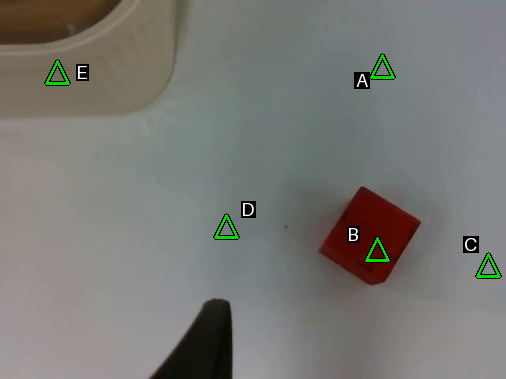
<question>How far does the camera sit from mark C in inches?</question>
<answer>15</answer>
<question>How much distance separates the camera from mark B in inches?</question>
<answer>13</answer>
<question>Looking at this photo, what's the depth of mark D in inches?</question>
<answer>16</answer>
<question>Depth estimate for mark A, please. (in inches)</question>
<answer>17</answer>
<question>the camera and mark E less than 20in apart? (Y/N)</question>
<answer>Y</answer>
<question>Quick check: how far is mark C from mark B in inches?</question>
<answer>4</answer>
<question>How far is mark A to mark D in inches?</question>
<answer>8</answer>
